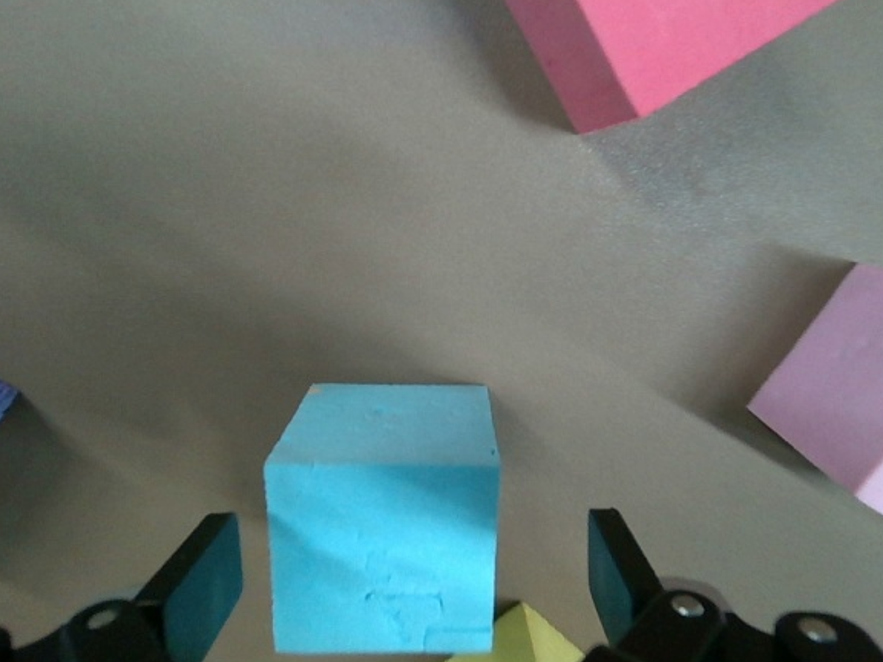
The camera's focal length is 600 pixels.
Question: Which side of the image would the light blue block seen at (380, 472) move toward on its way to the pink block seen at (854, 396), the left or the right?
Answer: Right

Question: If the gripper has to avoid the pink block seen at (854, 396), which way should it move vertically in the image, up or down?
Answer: Down

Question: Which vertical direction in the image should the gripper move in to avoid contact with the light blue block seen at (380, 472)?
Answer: Down

